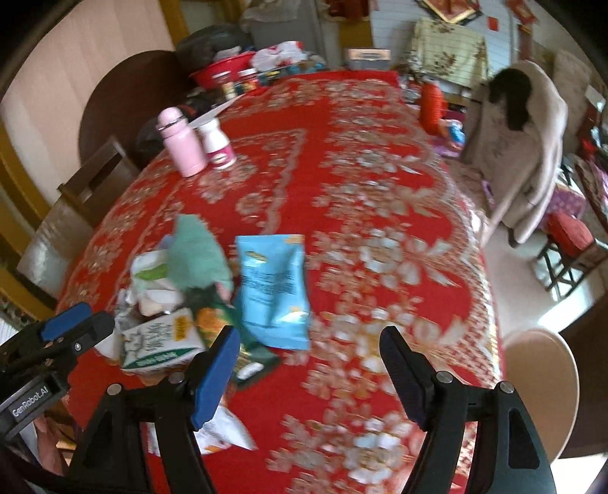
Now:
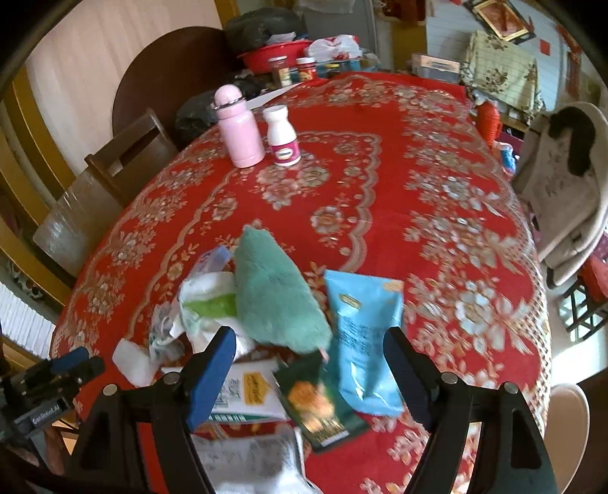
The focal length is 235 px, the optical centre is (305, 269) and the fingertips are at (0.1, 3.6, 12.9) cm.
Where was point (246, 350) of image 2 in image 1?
[178, 302]
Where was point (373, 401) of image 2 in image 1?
[276, 332]
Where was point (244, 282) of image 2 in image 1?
[171, 247]
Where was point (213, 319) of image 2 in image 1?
[154, 281]
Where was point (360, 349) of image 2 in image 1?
[262, 290]
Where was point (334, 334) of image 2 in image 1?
[234, 276]
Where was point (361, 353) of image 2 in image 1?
[264, 293]
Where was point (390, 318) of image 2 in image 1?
[289, 265]
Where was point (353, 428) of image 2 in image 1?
[266, 361]
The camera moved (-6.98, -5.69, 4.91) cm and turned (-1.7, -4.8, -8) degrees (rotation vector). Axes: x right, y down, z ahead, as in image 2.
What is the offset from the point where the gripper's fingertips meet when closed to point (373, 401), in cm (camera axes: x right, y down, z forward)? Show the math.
Same point in image 1: (276, 332)
Lens distortion: too large to triangulate
Depth by eye ≈ 15.9 cm
Right of the camera ≈ 5.4 cm
Down from the camera ≈ 10.4 cm
Offset = (right, down, depth) − fingertips = (5.4, 10.4, 15.9) − (0.1, 3.6, 12.9) = (5.3, 6.8, 3.0) cm
Would closing now pinch that exact spot? no
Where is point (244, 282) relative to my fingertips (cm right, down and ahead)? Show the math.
Same point in image 1: (171, 247)
Lens distortion: too large to triangulate
Depth by eye ≈ 17.6 cm
Right of the camera = (x − centre x) × depth / focal length = (244 − 305) × 17.6 / 235 = -4.6 cm
Down from the camera = (y − centre y) × depth / focal length = (282 − 269) × 17.6 / 235 = 1.0 cm
Offset = (right, down, depth) − fingertips = (-4.6, 1.0, 17.6) − (0.1, 3.6, 12.9) = (-4.7, -2.6, 4.7) cm
Would closing now pinch that exact spot? no
